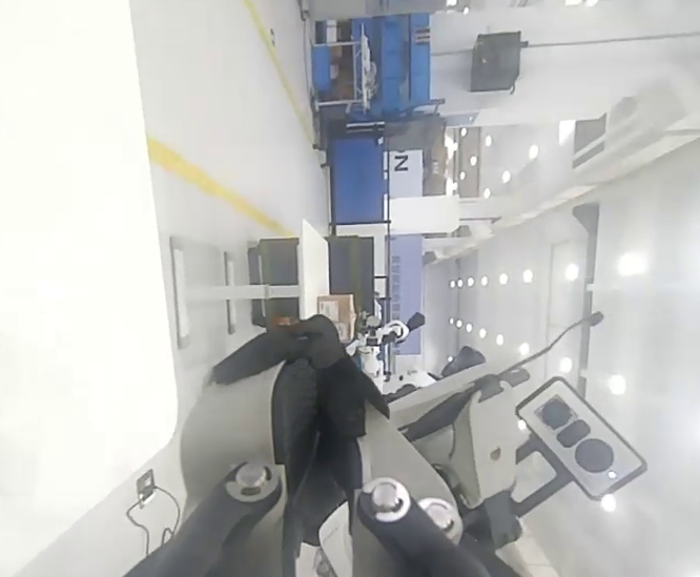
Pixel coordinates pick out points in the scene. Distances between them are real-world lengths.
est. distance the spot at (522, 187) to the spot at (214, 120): 17.6 ft
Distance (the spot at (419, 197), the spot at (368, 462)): 22.4 ft
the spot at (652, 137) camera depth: 17.5 ft
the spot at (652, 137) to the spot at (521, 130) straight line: 7.0 ft
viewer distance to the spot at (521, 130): 23.8 ft
